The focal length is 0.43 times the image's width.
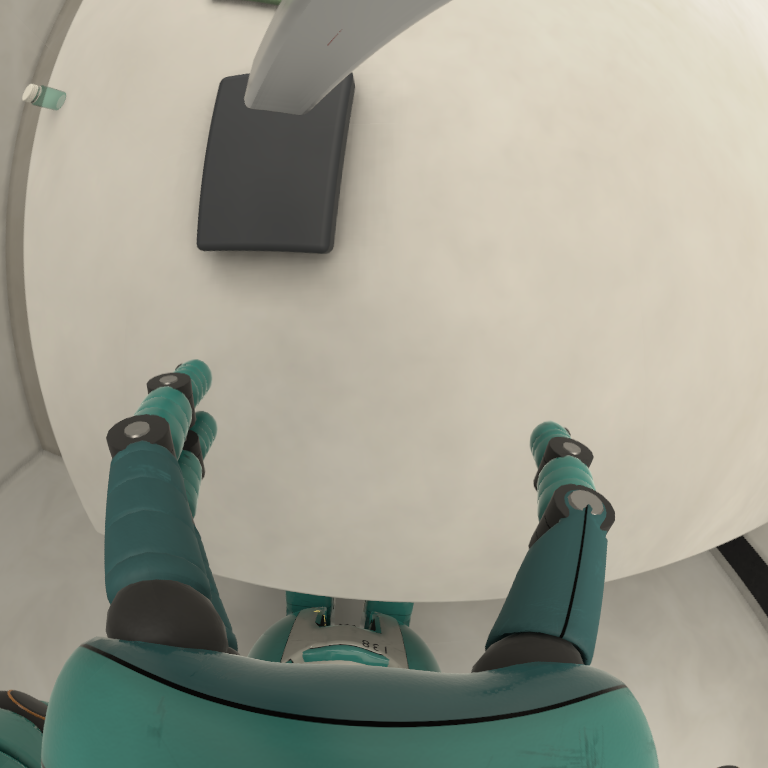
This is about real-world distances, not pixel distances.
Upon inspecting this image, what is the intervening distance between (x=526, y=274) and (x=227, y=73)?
0.983ft

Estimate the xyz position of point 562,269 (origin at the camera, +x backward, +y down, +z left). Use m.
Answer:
(-0.230, -0.092, -0.144)

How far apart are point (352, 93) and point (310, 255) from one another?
0.13 meters

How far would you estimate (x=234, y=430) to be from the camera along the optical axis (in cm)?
28.4

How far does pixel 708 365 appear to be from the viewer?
10.23 inches

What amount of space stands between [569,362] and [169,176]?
0.38 m

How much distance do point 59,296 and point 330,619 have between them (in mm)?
781

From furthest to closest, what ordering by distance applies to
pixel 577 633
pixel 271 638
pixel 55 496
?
pixel 55 496 → pixel 271 638 → pixel 577 633

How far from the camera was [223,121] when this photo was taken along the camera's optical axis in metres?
0.16

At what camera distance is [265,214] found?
18.9cm

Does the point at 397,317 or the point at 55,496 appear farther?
the point at 55,496

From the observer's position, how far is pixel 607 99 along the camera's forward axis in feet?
0.54

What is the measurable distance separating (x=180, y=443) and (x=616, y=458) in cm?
39.4

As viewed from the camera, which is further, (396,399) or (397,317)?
(396,399)

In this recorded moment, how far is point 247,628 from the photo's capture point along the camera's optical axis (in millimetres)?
777

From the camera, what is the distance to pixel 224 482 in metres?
0.31

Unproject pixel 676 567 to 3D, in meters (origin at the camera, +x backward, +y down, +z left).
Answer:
(-1.001, 0.907, -1.446)

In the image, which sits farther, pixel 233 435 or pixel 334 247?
pixel 233 435

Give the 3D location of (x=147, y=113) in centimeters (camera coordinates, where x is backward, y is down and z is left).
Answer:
(-16.9, -23.9, 20.9)

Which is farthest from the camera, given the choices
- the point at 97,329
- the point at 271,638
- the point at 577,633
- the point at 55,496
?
the point at 55,496

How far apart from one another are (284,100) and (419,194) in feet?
0.49

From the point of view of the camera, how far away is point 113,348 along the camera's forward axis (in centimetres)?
25.2

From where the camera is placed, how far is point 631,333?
249 mm
